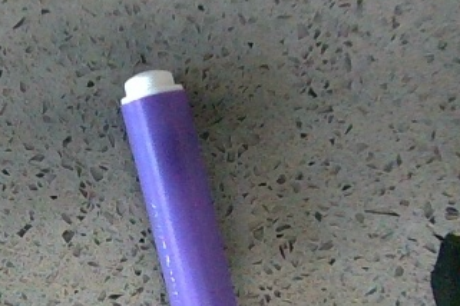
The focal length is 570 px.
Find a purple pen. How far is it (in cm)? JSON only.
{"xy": [156, 113], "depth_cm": 13.1}
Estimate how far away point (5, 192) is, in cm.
14.6
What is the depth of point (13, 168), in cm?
14.6
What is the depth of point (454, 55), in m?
0.142
